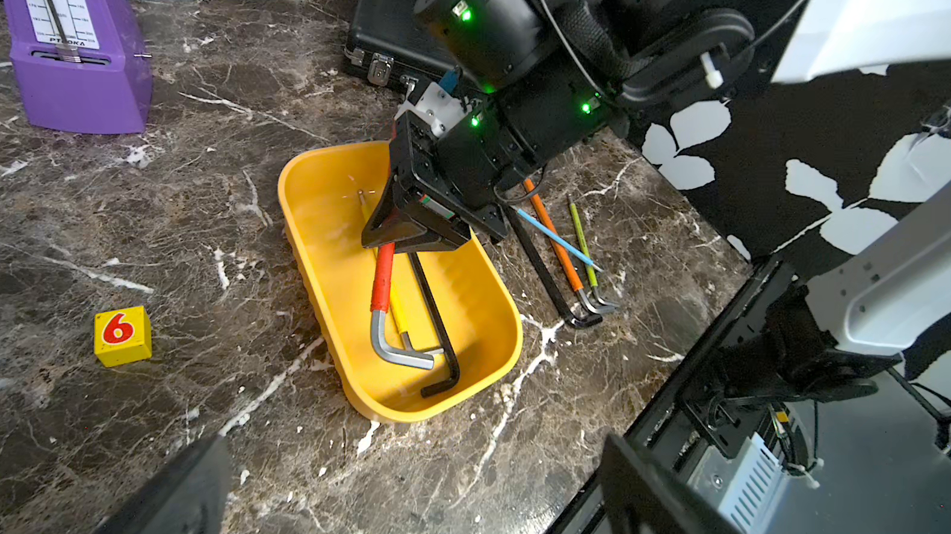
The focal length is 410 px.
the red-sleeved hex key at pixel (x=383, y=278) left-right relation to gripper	left
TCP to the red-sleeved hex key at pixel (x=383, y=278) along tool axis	189 mm
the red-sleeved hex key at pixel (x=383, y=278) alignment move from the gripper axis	left: 28 mm, down: 78 mm
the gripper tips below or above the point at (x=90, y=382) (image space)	below
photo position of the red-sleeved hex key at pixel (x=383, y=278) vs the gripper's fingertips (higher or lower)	higher
